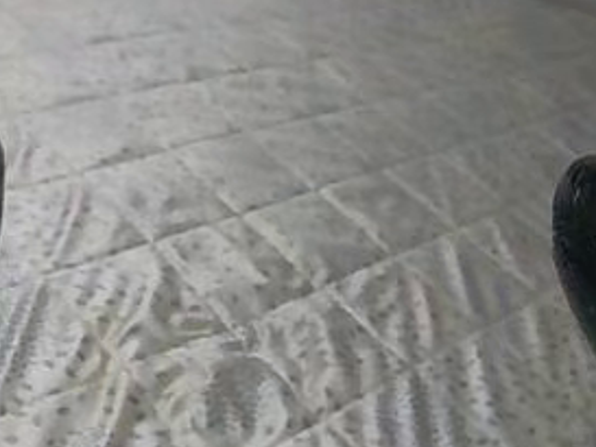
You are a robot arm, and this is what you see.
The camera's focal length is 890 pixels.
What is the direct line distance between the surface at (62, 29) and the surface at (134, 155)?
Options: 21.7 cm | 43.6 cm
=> 21.7 cm
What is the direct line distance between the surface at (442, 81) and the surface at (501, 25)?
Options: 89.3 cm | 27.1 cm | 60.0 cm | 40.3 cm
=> 27.1 cm
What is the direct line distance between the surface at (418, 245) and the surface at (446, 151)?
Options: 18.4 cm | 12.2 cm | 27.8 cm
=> 18.4 cm
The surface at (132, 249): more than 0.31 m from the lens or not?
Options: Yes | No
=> Yes
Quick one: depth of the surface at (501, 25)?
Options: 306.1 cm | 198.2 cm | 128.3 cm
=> 128.3 cm
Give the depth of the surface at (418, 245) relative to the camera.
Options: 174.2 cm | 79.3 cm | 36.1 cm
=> 79.3 cm
